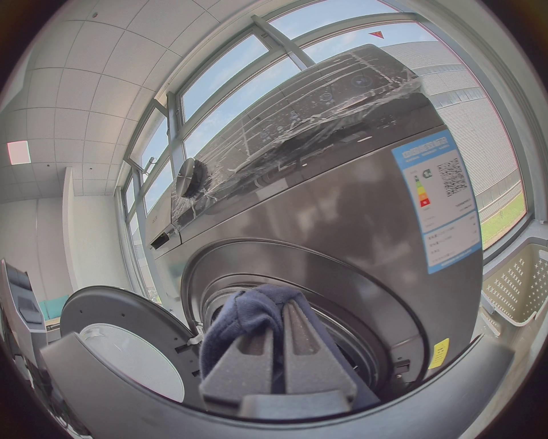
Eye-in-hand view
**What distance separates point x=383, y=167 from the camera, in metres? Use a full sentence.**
The range from the camera to point x=383, y=167 is 0.097 m.

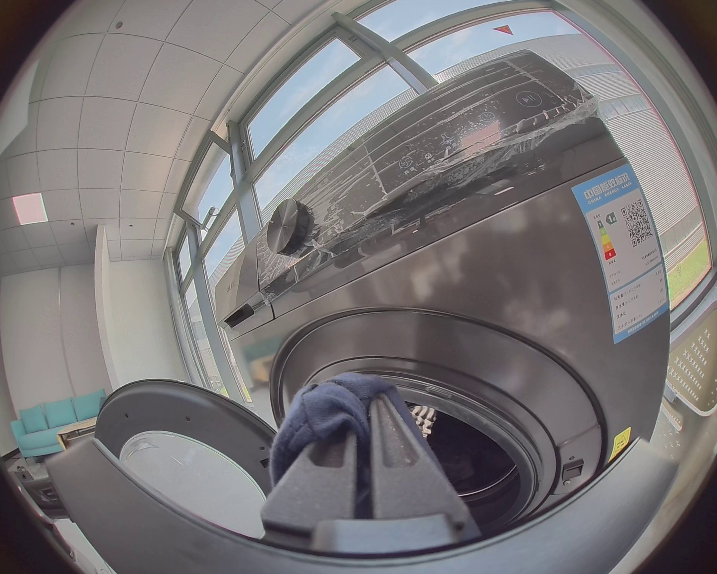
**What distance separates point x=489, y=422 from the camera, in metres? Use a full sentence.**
The range from the camera to point x=489, y=422 is 0.123 m.

